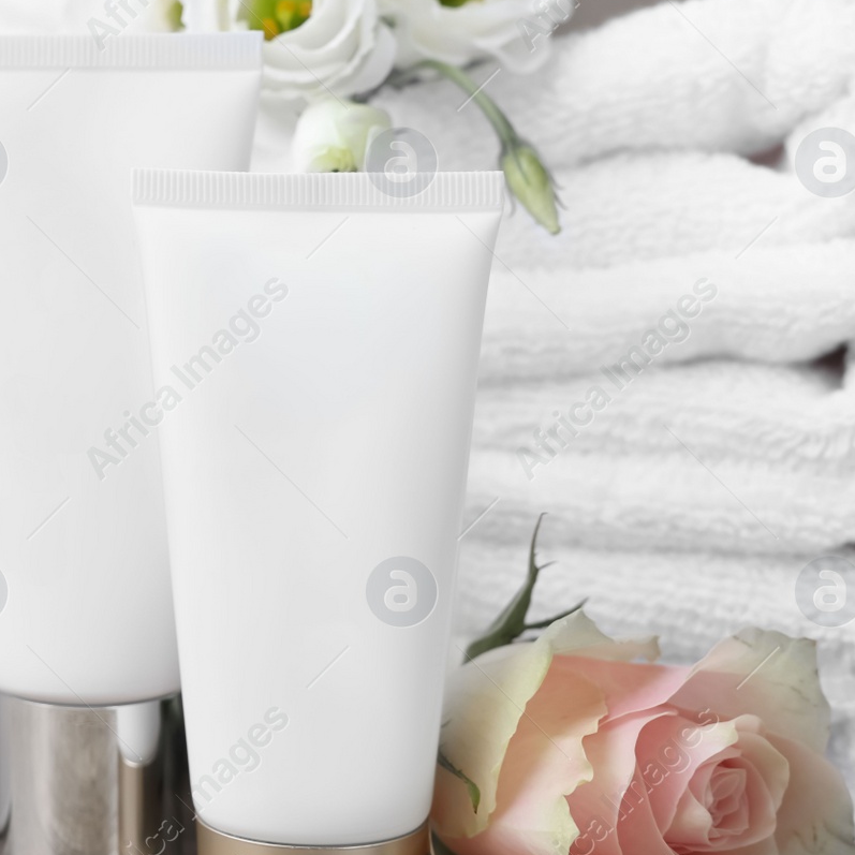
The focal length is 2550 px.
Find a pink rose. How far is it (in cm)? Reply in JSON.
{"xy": [634, 780], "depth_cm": 36.8}
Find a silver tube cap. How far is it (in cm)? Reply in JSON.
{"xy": [89, 796], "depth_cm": 39.3}
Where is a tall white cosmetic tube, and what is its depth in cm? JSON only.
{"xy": [67, 410], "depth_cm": 37.9}
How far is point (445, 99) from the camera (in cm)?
41.9
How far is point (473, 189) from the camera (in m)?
0.355
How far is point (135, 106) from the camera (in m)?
0.373
